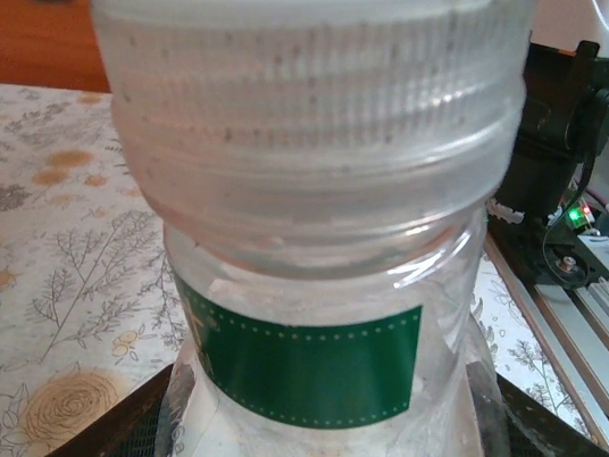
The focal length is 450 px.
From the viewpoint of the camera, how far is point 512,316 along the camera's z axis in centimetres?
29.5

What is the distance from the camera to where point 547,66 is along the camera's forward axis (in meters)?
0.308

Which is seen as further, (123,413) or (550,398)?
(550,398)

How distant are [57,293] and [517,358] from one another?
0.937 feet

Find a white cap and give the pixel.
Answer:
[317, 88]

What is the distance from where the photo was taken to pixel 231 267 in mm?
72

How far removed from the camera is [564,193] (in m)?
0.359

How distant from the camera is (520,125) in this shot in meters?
0.334

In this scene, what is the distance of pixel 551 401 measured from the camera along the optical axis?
0.238 meters

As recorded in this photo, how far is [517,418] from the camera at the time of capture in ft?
0.223

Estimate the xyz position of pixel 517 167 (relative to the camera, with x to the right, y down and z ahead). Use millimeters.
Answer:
(173, -49, 354)

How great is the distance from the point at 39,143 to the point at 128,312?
0.921ft

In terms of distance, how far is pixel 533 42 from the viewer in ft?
1.030

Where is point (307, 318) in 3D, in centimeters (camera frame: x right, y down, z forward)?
(0.0, 1.4, 6.7)

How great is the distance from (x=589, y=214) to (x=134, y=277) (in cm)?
40.0

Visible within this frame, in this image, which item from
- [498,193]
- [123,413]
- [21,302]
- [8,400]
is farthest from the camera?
[498,193]

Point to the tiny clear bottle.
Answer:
(308, 354)

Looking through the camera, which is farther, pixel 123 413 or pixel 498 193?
pixel 498 193
